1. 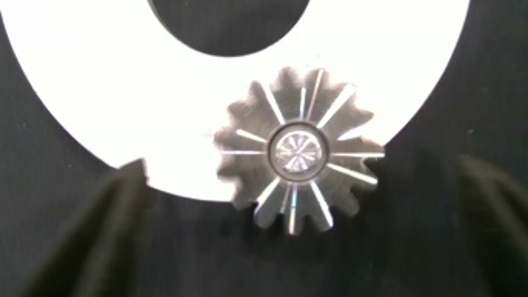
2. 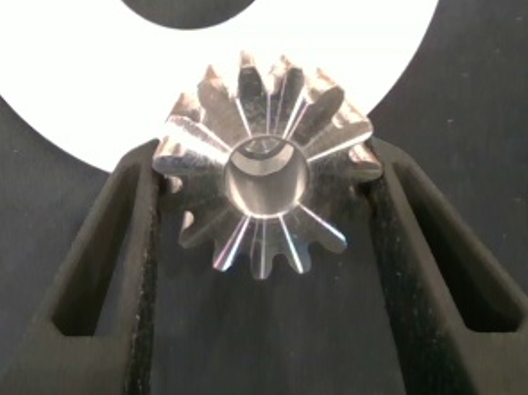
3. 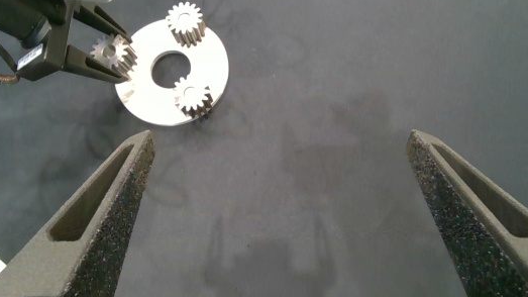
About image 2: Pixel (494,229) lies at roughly 17.7 cm from the camera.
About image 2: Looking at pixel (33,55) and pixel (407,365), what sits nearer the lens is pixel (407,365).
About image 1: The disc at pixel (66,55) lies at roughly 15.3 cm from the camera.
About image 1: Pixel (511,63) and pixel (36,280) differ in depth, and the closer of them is pixel (36,280).
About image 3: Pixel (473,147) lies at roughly 36.2 cm from the camera.
